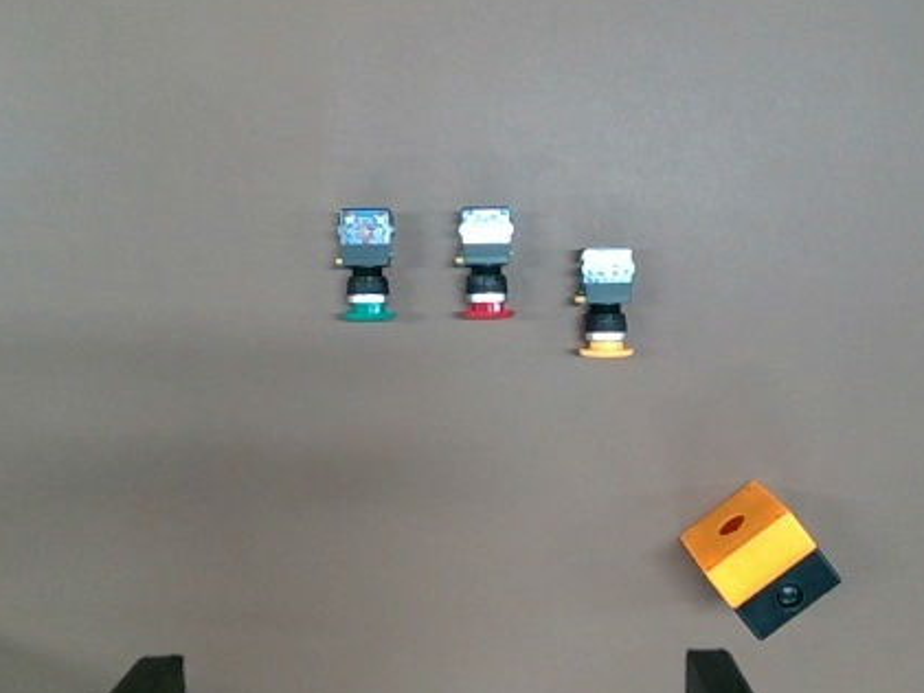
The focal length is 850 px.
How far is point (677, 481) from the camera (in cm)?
63.8
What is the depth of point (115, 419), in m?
0.622
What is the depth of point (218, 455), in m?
0.627
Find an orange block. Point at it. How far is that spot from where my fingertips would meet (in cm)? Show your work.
Where the fingertips would meet: pixel (436, 667), depth ~ 16.4 cm
Orange block: pixel (747, 540), depth ~ 57.5 cm
Ahead = object depth - fingertip depth = 57.5 - 16.4 = 41.1 cm
Right of the fingertips ~ 18.3 cm
Down from the fingertips ~ 6.4 cm
Total distance = sqrt(ahead**2 + right**2 + down**2) = sqrt(41.1**2 + 18.3**2 + 6.4**2) = 45.4 cm
